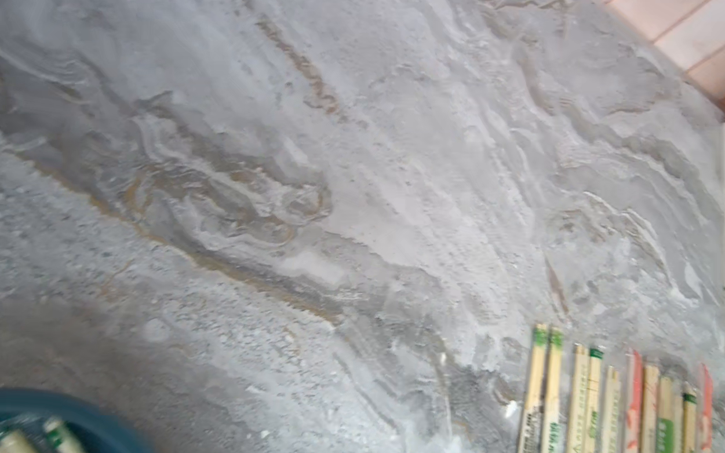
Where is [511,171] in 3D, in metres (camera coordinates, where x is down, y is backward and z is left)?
(-0.038, -0.287, -0.113)

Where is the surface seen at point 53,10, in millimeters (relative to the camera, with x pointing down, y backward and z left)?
(-94, -212, 144)

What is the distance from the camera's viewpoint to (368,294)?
22.7 cm

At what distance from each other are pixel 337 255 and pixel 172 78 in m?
0.120

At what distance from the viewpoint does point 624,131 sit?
34.5 cm

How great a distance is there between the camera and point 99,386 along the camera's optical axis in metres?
0.178

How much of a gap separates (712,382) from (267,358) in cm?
39.2

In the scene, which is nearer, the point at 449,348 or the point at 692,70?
the point at 449,348

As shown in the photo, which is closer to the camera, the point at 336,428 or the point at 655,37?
the point at 336,428

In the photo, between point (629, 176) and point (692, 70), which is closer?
point (629, 176)

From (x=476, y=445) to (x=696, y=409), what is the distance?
228 millimetres

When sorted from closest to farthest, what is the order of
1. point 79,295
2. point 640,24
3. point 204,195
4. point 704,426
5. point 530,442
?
1. point 79,295
2. point 204,195
3. point 530,442
4. point 704,426
5. point 640,24

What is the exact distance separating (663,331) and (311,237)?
1.019ft

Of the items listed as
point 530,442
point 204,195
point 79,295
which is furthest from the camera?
point 530,442

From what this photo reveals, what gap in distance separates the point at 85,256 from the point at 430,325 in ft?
0.581

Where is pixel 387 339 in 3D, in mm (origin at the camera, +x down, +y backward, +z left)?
(63, -224, -16)

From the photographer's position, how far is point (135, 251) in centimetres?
19.6

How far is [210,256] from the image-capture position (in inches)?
8.09

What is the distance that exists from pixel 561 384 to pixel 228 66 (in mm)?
287

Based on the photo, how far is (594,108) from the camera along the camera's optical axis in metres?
0.338

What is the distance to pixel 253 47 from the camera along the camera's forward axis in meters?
0.241

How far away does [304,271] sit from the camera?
8.60 inches

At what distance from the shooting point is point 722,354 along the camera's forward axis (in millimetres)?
328
